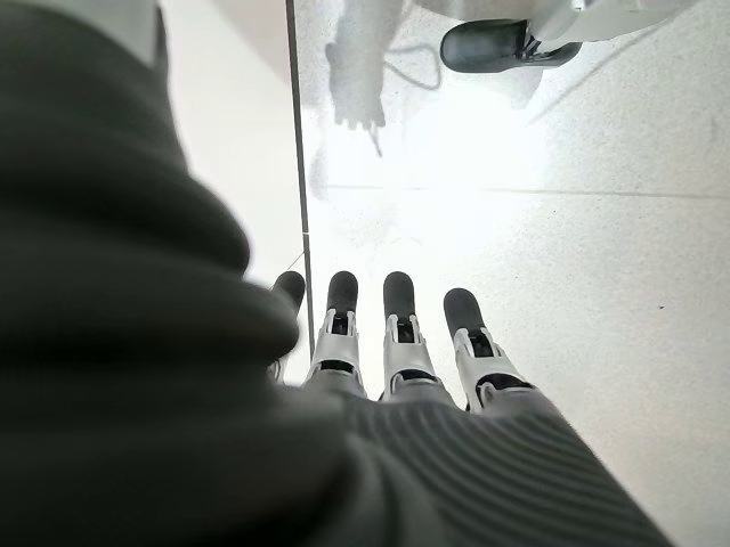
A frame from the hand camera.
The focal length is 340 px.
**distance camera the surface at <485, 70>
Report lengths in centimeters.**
Around 49.8 cm.

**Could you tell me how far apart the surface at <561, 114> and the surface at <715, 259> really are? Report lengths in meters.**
It comes to 0.337 m.

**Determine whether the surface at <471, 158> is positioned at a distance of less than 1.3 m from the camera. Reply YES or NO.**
YES

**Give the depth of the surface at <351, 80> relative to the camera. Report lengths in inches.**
Its depth is about 22.1 in.

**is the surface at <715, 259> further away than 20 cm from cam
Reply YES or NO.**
YES

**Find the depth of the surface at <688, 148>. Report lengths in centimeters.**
I'd estimate 48.1 cm.

